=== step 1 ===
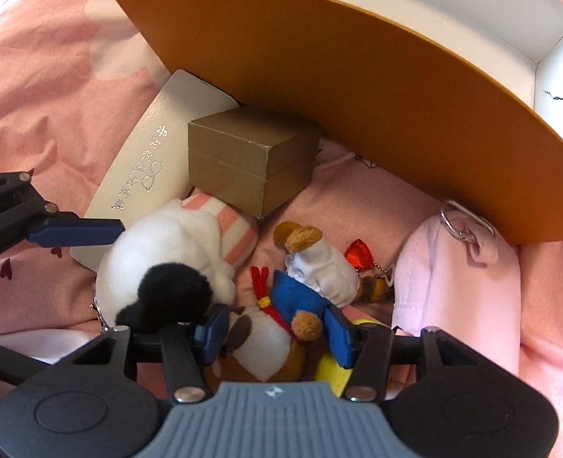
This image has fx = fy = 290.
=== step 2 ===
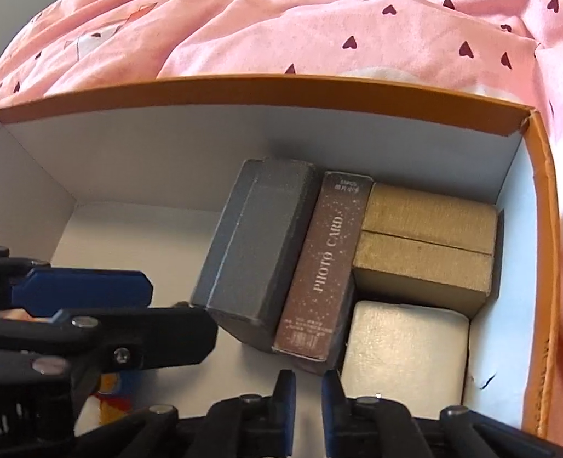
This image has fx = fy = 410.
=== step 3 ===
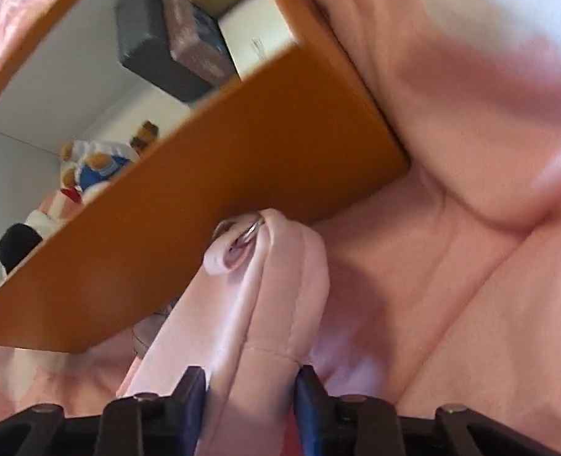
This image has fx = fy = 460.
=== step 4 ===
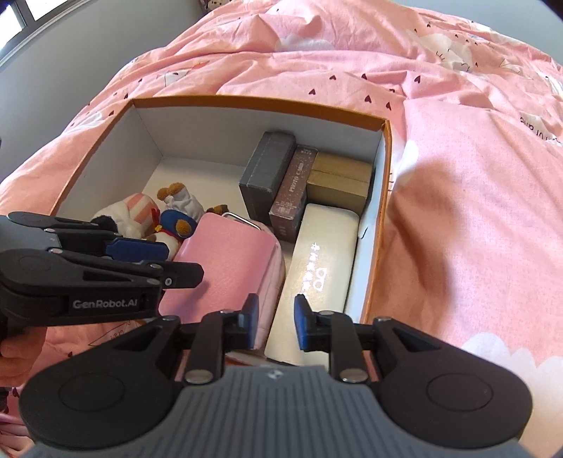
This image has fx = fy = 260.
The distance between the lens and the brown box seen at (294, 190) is 245 millimeters.
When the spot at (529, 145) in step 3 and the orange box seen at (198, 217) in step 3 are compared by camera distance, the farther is the orange box seen at (198, 217) in step 3.
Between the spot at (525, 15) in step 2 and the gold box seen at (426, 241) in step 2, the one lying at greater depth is the spot at (525, 15) in step 2.
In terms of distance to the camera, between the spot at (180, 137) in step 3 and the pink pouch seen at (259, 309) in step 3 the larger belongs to the spot at (180, 137) in step 3.
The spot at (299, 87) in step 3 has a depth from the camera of 159 millimeters.
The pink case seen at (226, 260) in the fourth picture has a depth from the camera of 222 millimeters.
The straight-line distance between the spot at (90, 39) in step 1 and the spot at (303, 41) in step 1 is 187 millimeters.
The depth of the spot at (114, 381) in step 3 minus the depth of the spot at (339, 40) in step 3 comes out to 55 millimeters.
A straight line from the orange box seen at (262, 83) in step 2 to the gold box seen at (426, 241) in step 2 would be 94 millimeters long.
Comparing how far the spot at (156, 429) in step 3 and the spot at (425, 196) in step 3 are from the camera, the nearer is the spot at (156, 429) in step 3.
